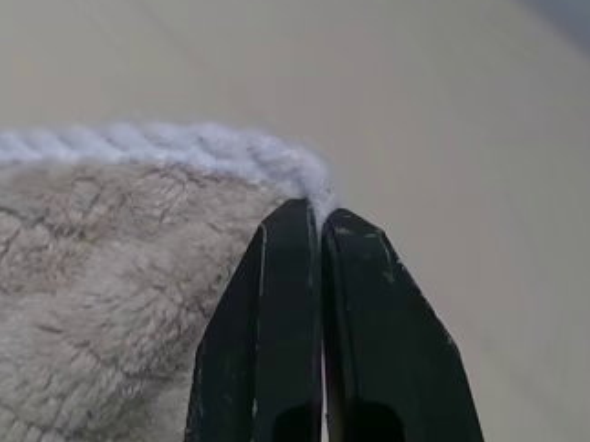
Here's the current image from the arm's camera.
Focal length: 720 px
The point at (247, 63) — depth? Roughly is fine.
51 centimetres
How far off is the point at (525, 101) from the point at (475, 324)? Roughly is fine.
40 centimetres
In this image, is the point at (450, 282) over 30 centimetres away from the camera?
Yes
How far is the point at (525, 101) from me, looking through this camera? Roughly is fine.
78 centimetres
